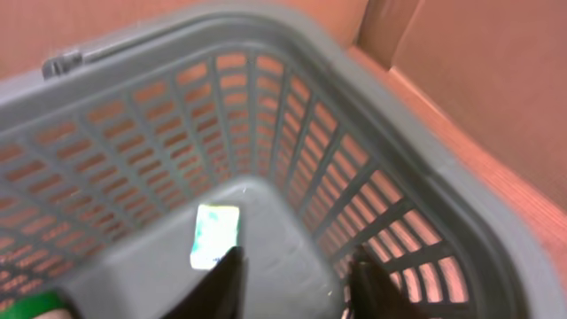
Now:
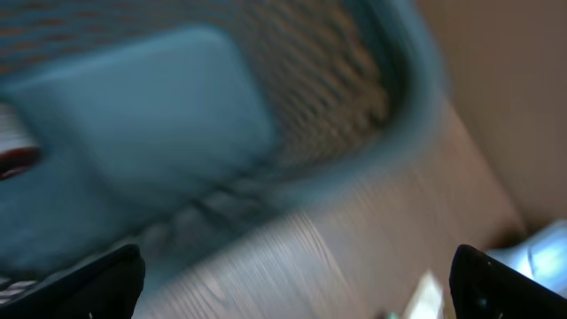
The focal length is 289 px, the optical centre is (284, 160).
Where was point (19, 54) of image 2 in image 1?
[78, 251]
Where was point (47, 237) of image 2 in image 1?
out of view
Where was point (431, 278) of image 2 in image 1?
out of view
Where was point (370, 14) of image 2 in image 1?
[417, 189]
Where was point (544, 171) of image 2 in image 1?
out of view
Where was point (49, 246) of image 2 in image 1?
out of view
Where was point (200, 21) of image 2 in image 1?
[237, 175]
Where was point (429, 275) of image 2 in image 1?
out of view
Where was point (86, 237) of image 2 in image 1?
out of view
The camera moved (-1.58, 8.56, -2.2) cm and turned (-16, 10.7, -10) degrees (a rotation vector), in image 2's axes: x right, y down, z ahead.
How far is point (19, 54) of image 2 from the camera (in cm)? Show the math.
Same point in image 1: (78, 251)
Lens distortion: small
With the camera's turn undone = (78, 251) rotated by (16, -10.7, 10) degrees = (-16, 129)
Shift in y = 129 - 54 = 75 px
Pixels from centre = 129 - 160 = -31 px
Depth = (focal length × move down - pixels from centre × move ahead) / shift = (289 × 8.56 - (-31) × (-2.2)) / 75 = (2473.84 - 68.2) / 75 = 2405.64 / 75 = 32.1 cm
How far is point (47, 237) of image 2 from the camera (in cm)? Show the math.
Same point in image 1: out of view, so can't triangulate
Estimated depth ≈ 32.4 cm
